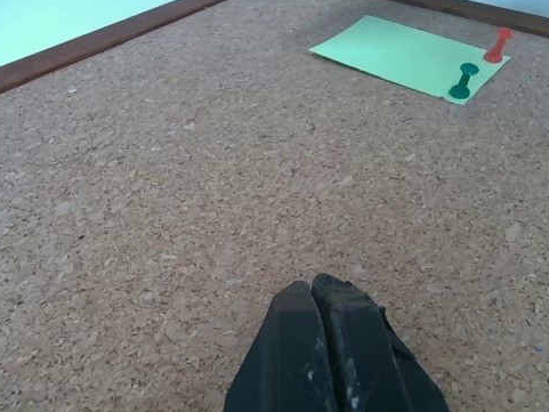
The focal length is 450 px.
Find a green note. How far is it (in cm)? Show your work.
Location: (412, 58)
Endpoints: (336, 36), (487, 81)
Size in the image = √((487 − 336)² + (81 − 36)²) = 158 px
Real size ≈ 7.2 cm
Depth = focal length × real size / size in the image = 450 × 7.2 / 158 = 20.5 cm
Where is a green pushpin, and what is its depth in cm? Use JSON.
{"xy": [461, 93], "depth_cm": 17.2}
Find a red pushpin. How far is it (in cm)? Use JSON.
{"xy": [494, 56], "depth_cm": 18.9}
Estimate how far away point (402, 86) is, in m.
0.18
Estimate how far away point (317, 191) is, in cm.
13.5
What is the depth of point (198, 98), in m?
0.17
